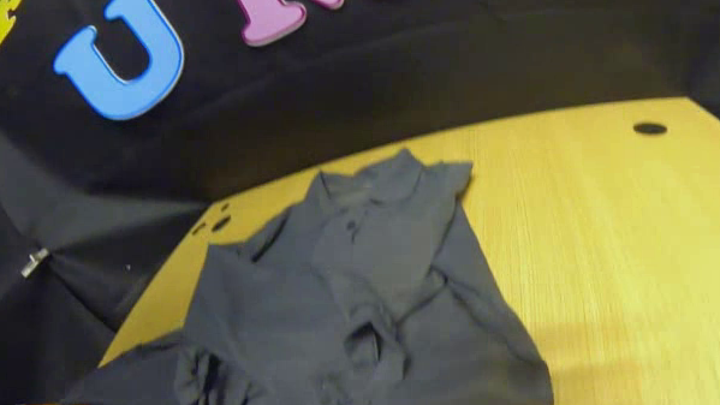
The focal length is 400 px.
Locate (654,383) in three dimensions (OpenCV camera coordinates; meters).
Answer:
(0.210, 0.139, 0.187)

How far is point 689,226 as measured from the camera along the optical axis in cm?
29.4

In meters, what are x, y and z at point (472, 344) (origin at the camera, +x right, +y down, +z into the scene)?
(0.095, 0.136, 0.296)

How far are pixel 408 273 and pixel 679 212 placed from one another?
1.035ft

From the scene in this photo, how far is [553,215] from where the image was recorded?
0.404 meters

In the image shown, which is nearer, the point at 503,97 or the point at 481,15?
the point at 481,15

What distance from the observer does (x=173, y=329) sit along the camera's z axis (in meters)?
0.568

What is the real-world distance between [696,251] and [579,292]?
0.137 m

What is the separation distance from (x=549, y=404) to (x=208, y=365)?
0.362m

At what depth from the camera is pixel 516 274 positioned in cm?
35.1

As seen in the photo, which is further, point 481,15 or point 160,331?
point 160,331

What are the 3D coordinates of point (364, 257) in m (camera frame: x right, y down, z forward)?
(0.005, 0.075, 0.463)

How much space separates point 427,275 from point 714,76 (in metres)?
0.632

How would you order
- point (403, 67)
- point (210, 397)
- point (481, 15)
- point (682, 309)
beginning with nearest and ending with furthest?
point (682, 309) → point (210, 397) → point (481, 15) → point (403, 67)

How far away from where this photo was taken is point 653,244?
300 mm

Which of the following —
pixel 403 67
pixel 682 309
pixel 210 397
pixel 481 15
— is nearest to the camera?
pixel 682 309

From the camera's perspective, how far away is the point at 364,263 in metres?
0.447

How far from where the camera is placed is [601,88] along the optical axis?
537mm

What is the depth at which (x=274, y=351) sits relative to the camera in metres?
0.374

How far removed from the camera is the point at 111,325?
876 mm

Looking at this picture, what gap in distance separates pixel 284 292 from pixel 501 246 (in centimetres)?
26.4

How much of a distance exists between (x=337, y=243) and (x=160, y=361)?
13.33 inches

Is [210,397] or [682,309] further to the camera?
[210,397]
